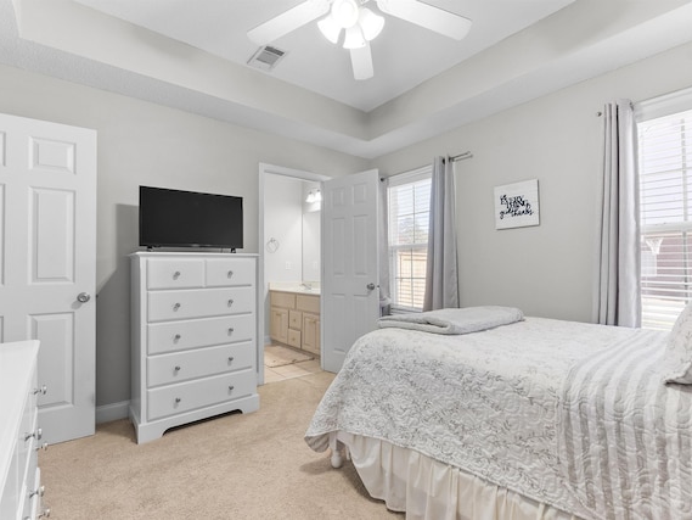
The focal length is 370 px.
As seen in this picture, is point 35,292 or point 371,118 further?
point 371,118

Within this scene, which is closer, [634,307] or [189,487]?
[189,487]

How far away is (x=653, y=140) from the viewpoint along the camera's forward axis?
232 centimetres

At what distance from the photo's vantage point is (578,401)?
1.07m

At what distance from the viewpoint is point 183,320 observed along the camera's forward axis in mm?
2578

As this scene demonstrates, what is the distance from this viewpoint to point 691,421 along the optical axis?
873 mm

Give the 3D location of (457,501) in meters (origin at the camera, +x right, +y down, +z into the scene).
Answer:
(0.41, 0.89, 1.34)

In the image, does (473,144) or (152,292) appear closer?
(152,292)

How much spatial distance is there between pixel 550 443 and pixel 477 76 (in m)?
2.62

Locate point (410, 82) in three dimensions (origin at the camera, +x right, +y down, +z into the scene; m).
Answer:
(0.57, -1.56, 3.21)

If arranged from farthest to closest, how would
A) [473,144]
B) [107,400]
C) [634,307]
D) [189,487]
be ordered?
[473,144] → [107,400] → [634,307] → [189,487]

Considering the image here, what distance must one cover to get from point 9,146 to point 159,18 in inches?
47.6

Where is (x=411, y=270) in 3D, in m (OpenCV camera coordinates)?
(0.71, 0.12, 3.92)

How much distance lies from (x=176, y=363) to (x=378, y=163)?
298cm

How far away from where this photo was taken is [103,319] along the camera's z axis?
2759 mm

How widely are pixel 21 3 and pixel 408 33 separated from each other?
7.57ft

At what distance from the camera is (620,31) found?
205 cm

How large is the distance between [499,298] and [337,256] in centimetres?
161

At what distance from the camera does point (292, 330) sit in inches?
194

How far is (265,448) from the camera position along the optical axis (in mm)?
2232

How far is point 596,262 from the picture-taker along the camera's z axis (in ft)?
7.93

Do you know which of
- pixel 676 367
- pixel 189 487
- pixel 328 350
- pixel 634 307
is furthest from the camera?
pixel 328 350

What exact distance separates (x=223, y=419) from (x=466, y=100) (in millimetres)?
3043
